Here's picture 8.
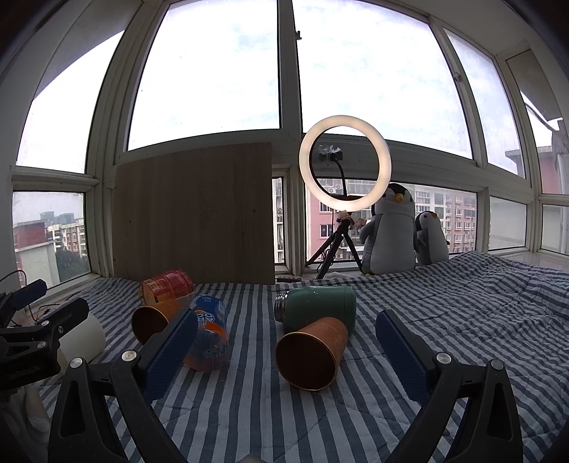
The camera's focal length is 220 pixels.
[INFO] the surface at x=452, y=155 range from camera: 65.9 cm
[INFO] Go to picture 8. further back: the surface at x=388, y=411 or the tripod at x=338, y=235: the tripod at x=338, y=235
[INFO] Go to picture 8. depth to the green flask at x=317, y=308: 30.6 cm
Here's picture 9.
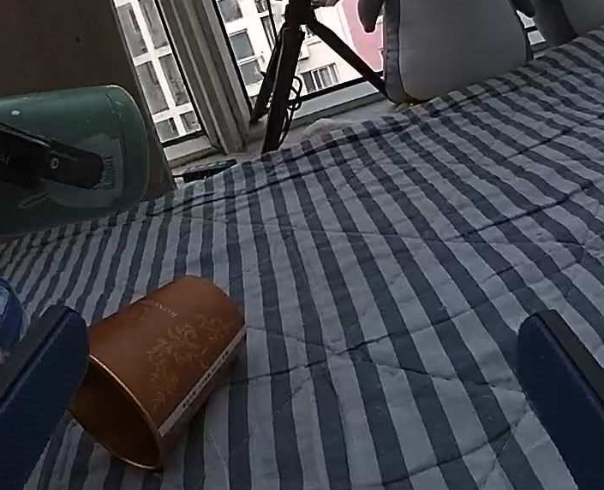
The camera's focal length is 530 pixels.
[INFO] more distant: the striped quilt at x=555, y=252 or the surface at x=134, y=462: the striped quilt at x=555, y=252
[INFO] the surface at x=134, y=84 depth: 54.2 cm
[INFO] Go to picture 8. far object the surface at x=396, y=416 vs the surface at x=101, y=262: the surface at x=101, y=262
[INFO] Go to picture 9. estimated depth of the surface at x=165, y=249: 43.7 cm
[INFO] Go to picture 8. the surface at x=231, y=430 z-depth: 14.4 cm
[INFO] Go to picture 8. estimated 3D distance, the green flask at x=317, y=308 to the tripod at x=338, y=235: 32.6 cm
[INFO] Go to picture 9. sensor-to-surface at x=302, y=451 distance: 21.4 cm
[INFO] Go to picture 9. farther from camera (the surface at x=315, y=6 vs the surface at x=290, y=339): the surface at x=315, y=6
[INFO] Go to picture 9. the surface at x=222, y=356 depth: 25.3 cm
